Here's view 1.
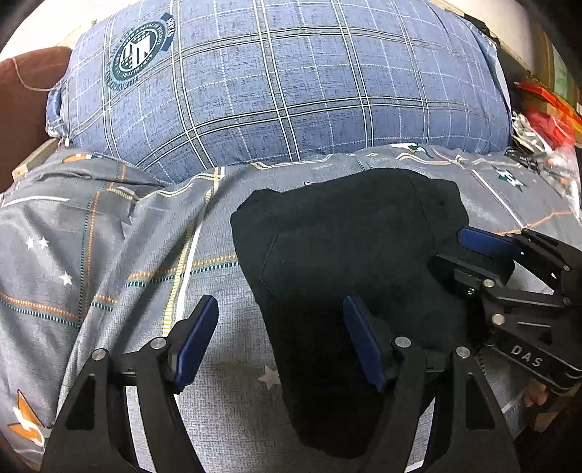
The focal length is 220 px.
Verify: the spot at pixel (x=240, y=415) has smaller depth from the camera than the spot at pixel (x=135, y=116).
yes

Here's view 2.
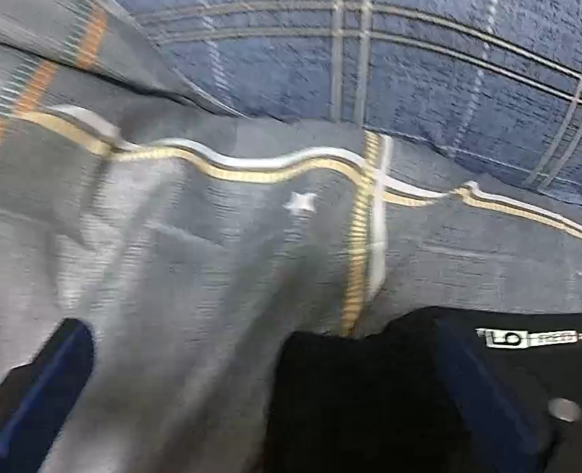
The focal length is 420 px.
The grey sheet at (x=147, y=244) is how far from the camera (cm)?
16.7 cm

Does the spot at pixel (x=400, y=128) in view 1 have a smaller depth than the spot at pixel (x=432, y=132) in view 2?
no

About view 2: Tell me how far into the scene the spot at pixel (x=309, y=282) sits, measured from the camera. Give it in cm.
16.3 cm

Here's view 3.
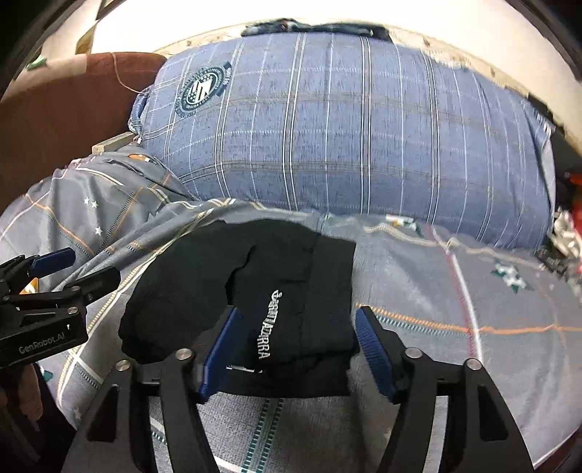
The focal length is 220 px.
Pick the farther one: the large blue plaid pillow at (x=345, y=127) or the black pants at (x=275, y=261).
the large blue plaid pillow

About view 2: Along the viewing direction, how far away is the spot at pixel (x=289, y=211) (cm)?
18.2 cm

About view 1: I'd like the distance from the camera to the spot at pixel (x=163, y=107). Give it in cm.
29.3 cm

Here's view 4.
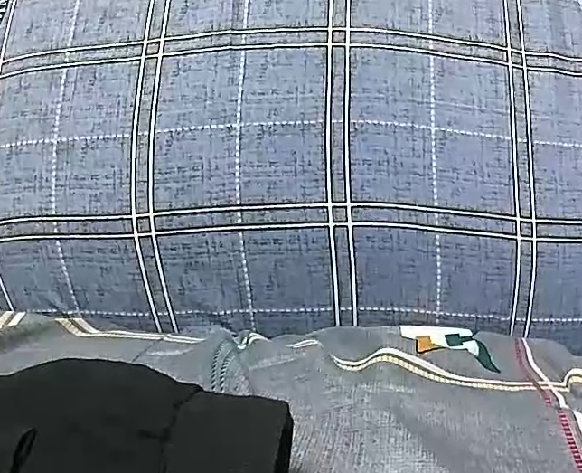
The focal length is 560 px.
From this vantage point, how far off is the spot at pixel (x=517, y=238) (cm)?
43.9 cm

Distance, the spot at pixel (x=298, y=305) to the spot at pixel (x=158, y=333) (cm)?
11.5 cm

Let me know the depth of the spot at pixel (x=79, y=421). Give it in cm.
18.1 cm

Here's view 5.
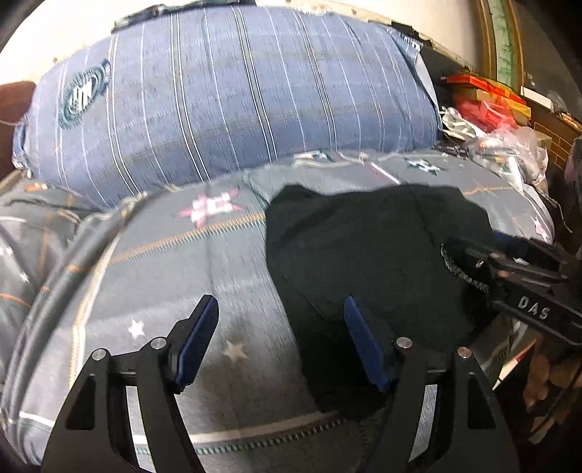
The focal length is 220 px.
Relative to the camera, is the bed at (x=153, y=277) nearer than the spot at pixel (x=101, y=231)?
yes

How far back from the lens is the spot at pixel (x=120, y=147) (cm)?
33.8 cm

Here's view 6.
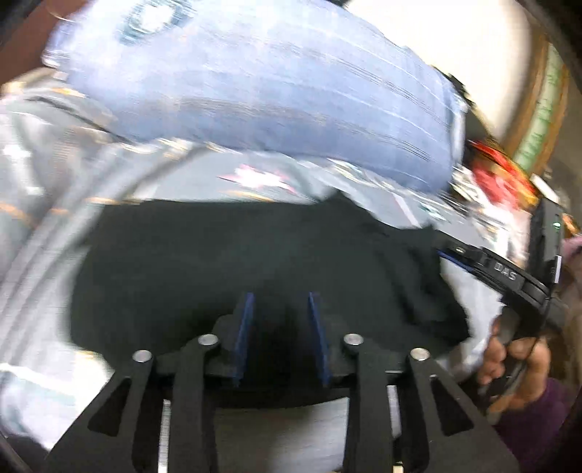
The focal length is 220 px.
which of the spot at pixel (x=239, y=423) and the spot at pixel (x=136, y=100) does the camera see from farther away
the spot at pixel (x=136, y=100)

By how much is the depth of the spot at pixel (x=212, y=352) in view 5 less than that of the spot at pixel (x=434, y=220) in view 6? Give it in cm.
27.6 cm

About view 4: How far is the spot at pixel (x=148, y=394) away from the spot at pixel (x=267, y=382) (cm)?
13.2 cm

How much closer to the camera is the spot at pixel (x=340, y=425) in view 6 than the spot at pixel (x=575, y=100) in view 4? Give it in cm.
33.9 cm

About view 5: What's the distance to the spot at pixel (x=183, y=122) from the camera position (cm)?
37.0 cm

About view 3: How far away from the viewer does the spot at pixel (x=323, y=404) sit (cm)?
13.9 cm

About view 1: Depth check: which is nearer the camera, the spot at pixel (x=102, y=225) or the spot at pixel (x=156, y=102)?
the spot at pixel (x=102, y=225)

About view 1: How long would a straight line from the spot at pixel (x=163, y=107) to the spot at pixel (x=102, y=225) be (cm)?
21.7 cm

